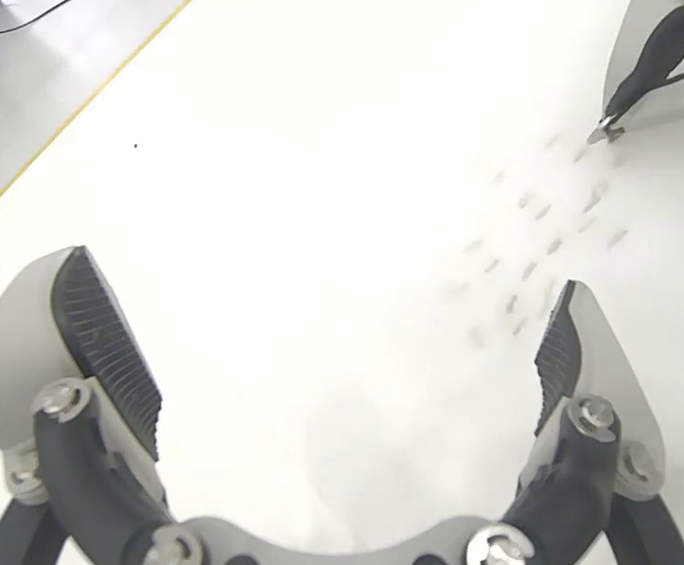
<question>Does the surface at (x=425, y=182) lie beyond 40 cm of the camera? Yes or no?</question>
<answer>No</answer>
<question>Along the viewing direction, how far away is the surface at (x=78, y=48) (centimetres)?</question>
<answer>216.0</answer>
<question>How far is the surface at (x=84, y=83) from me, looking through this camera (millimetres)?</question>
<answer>1985</answer>
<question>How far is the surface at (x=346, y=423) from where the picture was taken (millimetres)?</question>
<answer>210</answer>
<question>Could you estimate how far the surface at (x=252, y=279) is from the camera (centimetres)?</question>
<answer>25.7</answer>
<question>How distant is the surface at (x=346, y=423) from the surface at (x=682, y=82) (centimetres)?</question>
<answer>18.5</answer>
